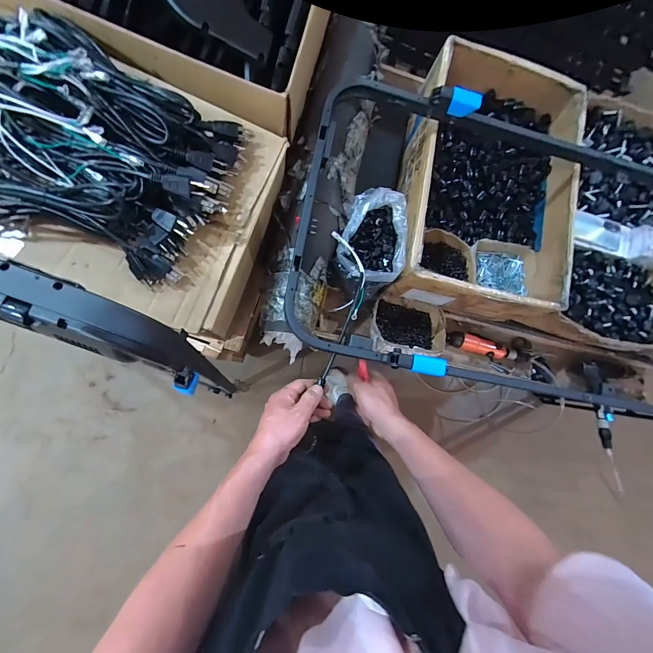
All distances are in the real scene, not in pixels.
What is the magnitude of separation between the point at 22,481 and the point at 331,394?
1.258 meters

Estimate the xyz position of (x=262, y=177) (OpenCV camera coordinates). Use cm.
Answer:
(-10.1, -23.6, 51.7)

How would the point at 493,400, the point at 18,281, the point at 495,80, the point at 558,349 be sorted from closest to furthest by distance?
1. the point at 18,281
2. the point at 495,80
3. the point at 558,349
4. the point at 493,400

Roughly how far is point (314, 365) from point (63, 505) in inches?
44.49

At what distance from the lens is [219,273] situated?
0.490 metres

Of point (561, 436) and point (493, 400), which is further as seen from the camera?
point (493, 400)

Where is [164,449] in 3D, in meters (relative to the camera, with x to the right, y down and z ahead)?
(-0.675, 0.514, 1.360)

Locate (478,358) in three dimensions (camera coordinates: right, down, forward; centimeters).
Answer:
(39.8, 8.4, 85.2)

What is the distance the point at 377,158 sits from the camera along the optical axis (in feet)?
3.002

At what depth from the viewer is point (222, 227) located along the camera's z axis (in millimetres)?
511

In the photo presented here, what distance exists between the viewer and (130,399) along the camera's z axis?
4.331ft

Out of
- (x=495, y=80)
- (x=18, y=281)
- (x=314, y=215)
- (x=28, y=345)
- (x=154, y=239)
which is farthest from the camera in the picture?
(x=28, y=345)

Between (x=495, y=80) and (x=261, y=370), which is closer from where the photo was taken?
(x=495, y=80)

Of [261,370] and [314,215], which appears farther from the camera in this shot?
[261,370]

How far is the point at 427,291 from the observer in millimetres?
684

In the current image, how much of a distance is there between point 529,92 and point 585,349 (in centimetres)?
69.3

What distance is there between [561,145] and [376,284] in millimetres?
556

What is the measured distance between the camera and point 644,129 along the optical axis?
0.841 meters

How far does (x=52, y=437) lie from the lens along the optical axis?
4.220 ft

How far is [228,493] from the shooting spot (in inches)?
16.15

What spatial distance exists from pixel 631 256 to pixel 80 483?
2.005 m

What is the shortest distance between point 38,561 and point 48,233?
150.0 centimetres

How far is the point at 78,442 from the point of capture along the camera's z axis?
1.290m
